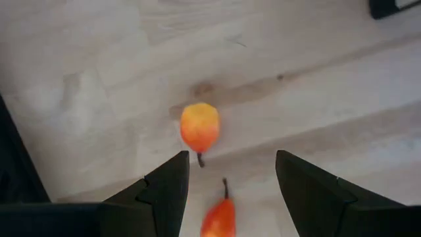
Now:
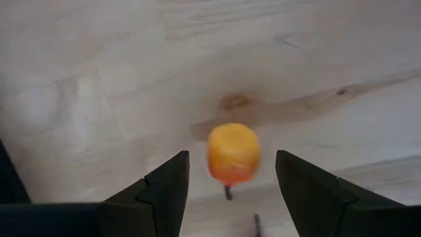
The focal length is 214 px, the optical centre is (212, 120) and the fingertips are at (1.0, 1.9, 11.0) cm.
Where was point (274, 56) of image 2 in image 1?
[229, 53]
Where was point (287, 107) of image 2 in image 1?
[241, 90]
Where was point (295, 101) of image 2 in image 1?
[247, 85]
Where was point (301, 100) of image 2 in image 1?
[251, 84]
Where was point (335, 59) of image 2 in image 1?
[273, 53]
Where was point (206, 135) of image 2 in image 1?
[180, 114]
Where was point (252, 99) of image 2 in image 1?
[215, 84]
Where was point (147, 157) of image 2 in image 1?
[136, 135]
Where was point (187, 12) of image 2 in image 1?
[163, 21]
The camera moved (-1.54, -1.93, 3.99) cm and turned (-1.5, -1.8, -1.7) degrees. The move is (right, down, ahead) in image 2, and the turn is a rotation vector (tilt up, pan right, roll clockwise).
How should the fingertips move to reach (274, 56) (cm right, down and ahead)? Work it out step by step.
Match in image 1: (229, 53)
Lens distortion: small
With the camera's turn undone = (229, 53) rotated by (1.5, 1.8, 1.7) degrees = (238, 47)
Parallax in x = 238 − 274 = -36 px
Pixels from centre = 238 − 212 = 26 px
Depth = (focal length × move right − pixels from centre × move ahead) / parallax = (214 × (-1.54) − 26 × 3.99) / (-36) = (-329.56 − 103.74) / (-36) = -433.3 / (-36) = 12.0 cm
Right of the camera = (x − centre x) × depth / focal length = (274 − 212) × 12.0 / 214 = 3.5 cm
Down from the camera = (y − centre y) × depth / focal length = (56 − 120) × 12.0 / 214 = -3.6 cm
Offset = (right, down, depth) − fingertips = (3.5, -3.6, 12.0) − (1.0, 1.9, 11.0) = (2.5, -5.5, 1.0) cm
Between the fingers? no
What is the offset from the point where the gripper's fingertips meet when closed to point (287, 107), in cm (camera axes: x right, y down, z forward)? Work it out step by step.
Match in image 1: (241, 90)
Lens distortion: small
With the camera's turn undone = (241, 90) rotated by (1.5, 1.8, 1.7) degrees = (249, 85)
Parallax in x = 249 − 287 = -38 px
Pixels from centre = 249 − 212 = 37 px
Depth = (focal length × move right − pixels from centre × move ahead) / parallax = (214 × (-1.54) − 37 × 3.99) / (-38) = (-329.56 − 147.63) / (-38) = -477.19 / (-38) = 12.6 cm
Right of the camera = (x − centre x) × depth / focal length = (287 − 212) × 12.6 / 214 = 4.4 cm
Down from the camera = (y − centre y) × depth / focal length = (107 − 120) × 12.6 / 214 = -0.8 cm
Offset = (right, down, depth) − fingertips = (4.4, -0.8, 12.6) − (1.0, 1.9, 11.0) = (3.4, -2.7, 1.6) cm
Between the fingers? no
